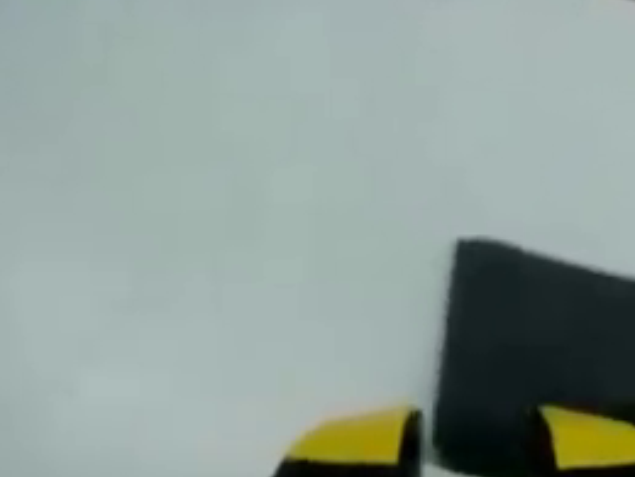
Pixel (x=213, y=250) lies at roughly 17.0cm from the camera.
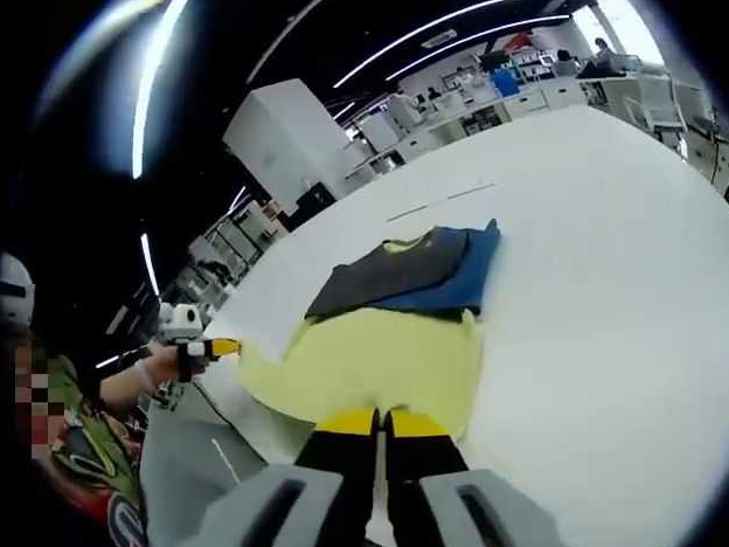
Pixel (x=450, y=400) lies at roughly 18.3cm from the camera.
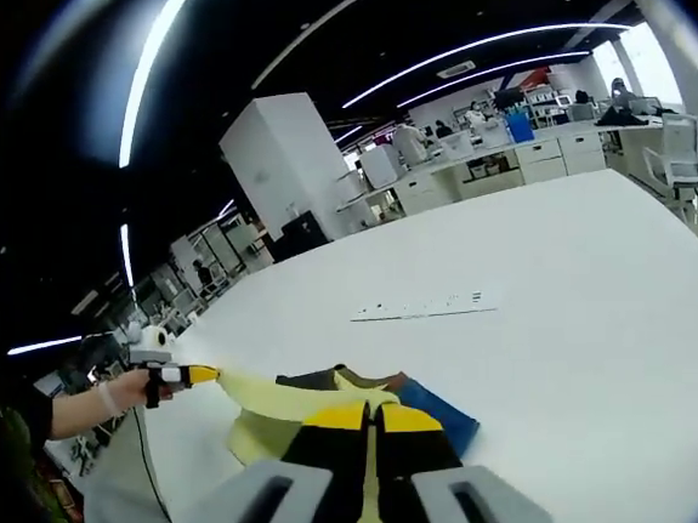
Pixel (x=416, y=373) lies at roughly 30.4cm from the camera.
